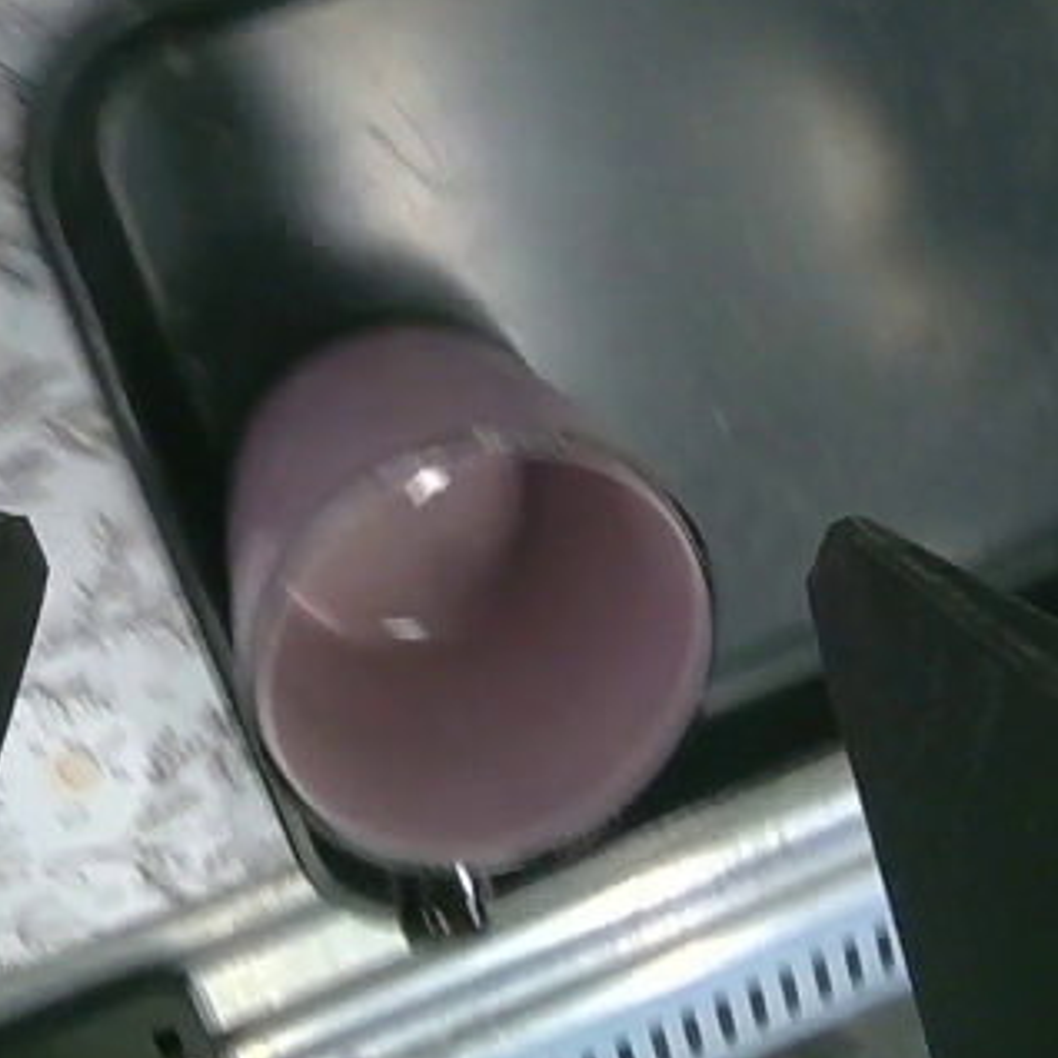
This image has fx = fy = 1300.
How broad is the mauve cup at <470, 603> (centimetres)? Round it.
Around 11 cm.
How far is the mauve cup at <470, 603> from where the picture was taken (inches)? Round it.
Around 13 in.
